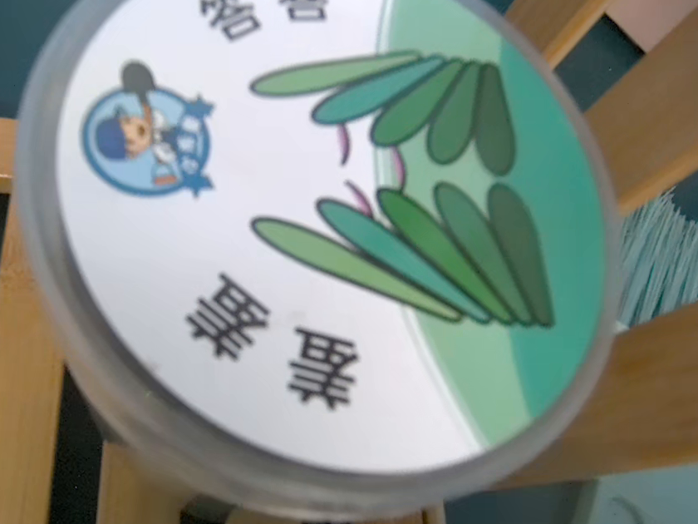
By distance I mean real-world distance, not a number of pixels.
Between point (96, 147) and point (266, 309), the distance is 3 centimeters.
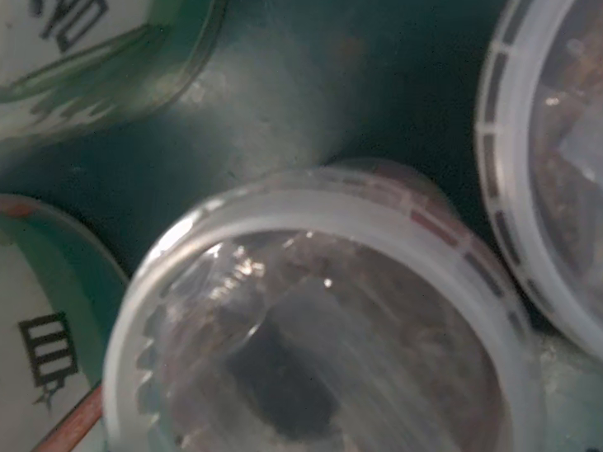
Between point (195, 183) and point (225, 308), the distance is 7 centimeters.
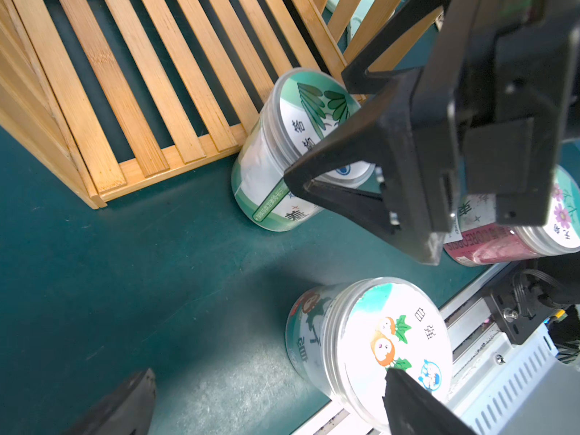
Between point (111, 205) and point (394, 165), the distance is 20 centimeters.
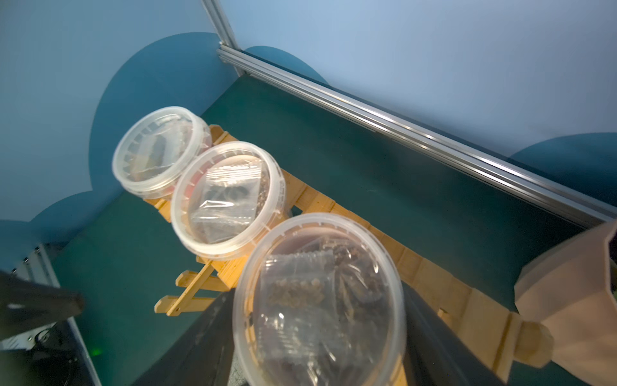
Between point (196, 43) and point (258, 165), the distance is 67 centimeters.
